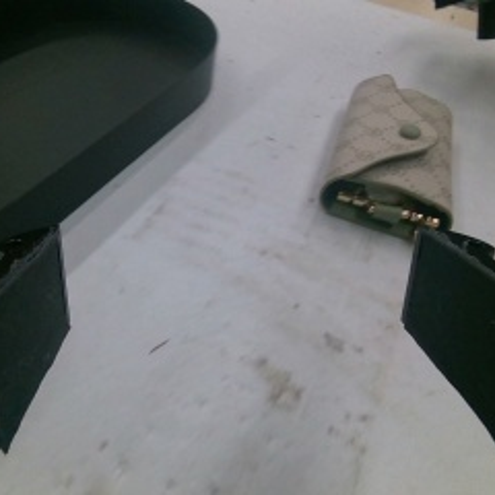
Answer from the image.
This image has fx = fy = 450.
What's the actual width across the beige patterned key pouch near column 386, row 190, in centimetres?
My estimate is 6 centimetres.
